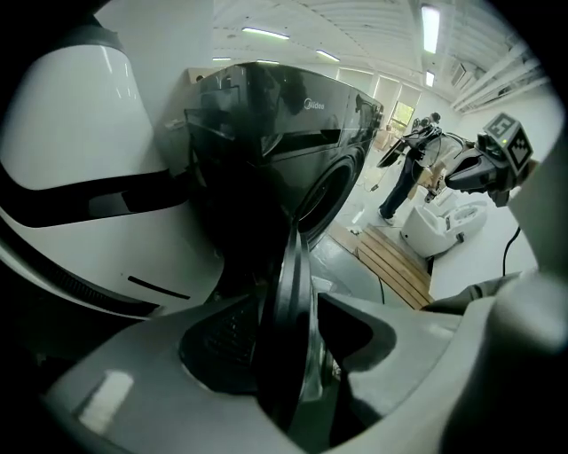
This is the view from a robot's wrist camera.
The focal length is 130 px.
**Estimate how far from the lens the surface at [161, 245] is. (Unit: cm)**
24.3 cm

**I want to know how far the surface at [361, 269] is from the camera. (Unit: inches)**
34.7 in

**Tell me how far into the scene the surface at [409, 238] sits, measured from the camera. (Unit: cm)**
131.5 cm

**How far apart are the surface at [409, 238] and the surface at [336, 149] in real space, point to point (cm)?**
178.0 cm

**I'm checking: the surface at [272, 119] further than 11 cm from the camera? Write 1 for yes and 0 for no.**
1

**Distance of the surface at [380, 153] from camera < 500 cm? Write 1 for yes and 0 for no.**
1

